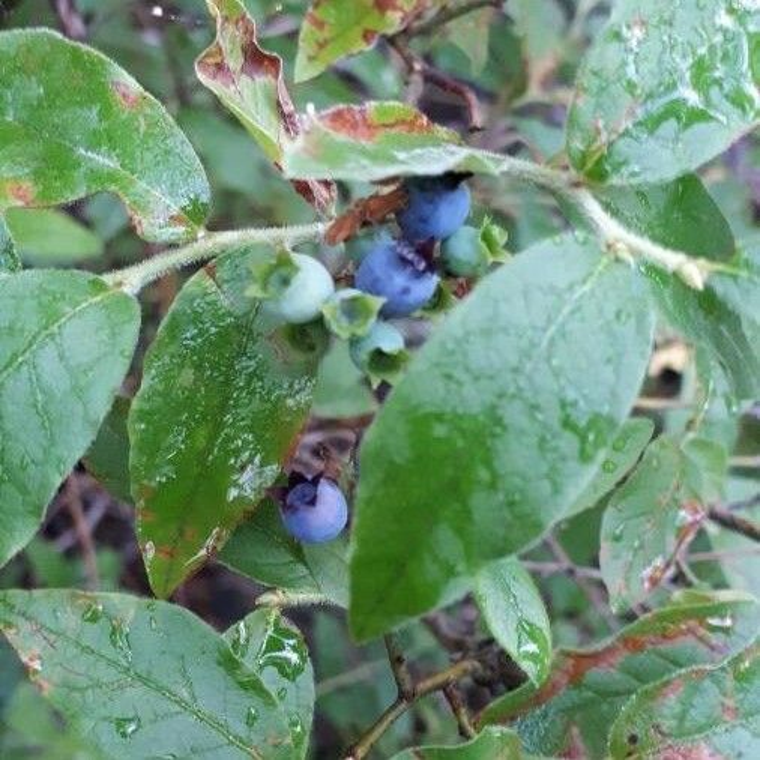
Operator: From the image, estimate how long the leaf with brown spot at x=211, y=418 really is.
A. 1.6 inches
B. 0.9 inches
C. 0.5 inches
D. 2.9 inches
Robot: A
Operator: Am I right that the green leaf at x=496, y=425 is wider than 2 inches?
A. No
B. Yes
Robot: A
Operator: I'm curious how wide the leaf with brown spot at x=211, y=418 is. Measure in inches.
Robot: 0.8 inches
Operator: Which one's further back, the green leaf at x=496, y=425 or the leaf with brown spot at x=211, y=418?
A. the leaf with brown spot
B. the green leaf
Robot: A
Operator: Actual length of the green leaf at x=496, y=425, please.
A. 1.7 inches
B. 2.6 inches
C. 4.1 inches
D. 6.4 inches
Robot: A
